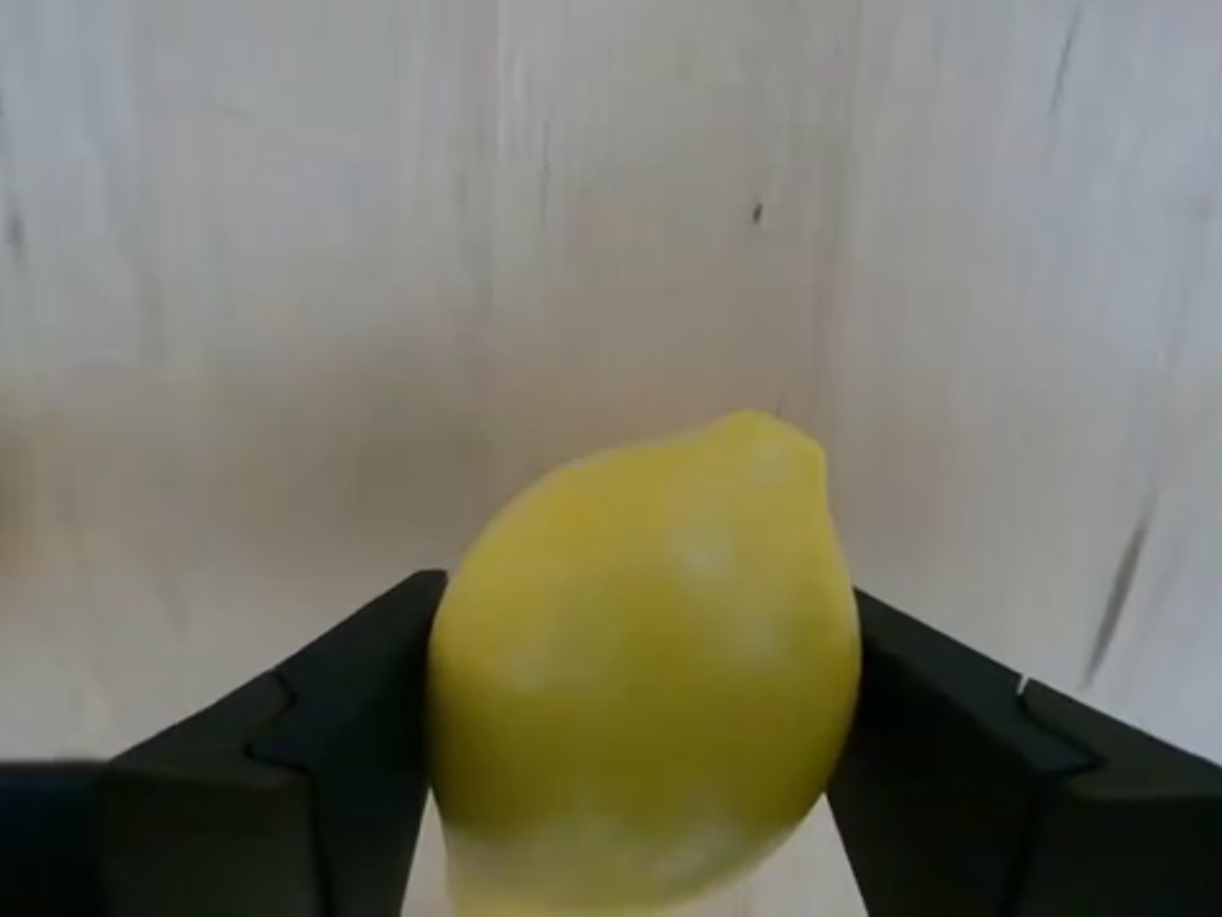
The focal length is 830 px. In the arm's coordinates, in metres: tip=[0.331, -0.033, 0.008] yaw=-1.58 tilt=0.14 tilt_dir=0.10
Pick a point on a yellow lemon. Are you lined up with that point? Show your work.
Yellow lemon: at (647, 638)
Spot straight below the gripper: (626, 610)
Error right in the picture ≈ -0.001 m
Error up in the picture ≈ 0.011 m (measured in the arm's xy plane; from this camera angle, the point appears below the landing spot)
Picture right, in the arm's axes = (cos(yaw), sin(yaw)) = (cos(-1.58), sin(-1.58)) = (-0.009, -1.000)
Picture up, in the arm's axes = (-sin(yaw), cos(yaw)) = (1.000, -0.009)
Move = error right × picture right + error up × picture up = -0.001 × (-0.009, -1.000) + 0.011 × (1.000, -0.009) = (0.011, 0.001) m
Goal = tip + move = (0.331, -0.033) + (0.011, 0.001) = (0.342, -0.032) m
Length of the move = √(0.011² + 0.001²) = 0.011 m
Lined up (within 0.02 m)? 0.011 < 0.02, so yes
